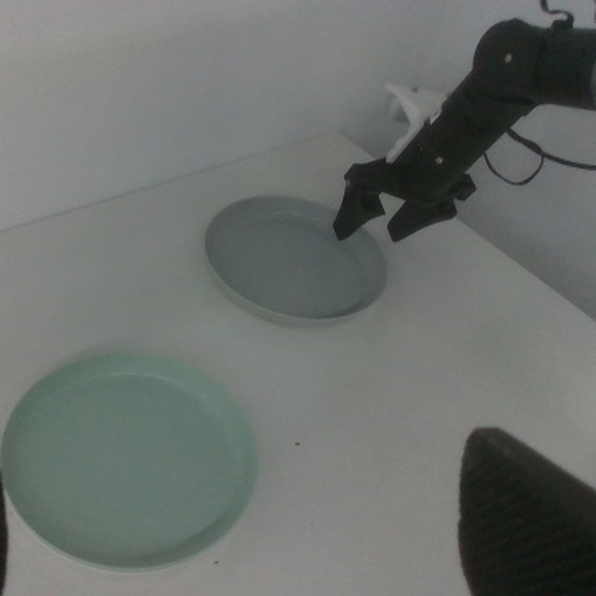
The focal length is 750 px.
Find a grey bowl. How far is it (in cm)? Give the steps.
Location: (293, 262)
Endpoints: (207, 258), (384, 258)
Apparent span = 384 - 207 = 177 px
Actual span: about 17.8 cm
Distance from the camera = focal length * actual span / apparent span = 750 * 17.8 / 177 = 75.4 cm
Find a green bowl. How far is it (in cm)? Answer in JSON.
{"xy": [128, 456], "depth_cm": 56.3}
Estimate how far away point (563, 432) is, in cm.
63.3
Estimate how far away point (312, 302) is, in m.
0.700
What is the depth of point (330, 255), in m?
0.751
